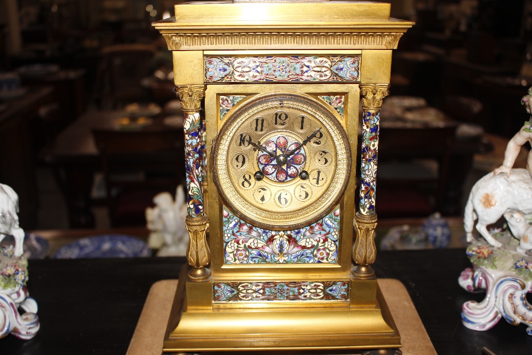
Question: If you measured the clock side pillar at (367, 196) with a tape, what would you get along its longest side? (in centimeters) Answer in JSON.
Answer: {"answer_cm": 20.5}

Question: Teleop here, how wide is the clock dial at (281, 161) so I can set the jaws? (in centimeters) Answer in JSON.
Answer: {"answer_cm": 12.8}

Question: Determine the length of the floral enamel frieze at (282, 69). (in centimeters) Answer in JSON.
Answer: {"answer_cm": 13.9}

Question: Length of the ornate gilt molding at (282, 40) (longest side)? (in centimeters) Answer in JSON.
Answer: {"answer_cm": 20.7}

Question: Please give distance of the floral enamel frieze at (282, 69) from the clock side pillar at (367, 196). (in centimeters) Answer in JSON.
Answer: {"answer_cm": 14.0}

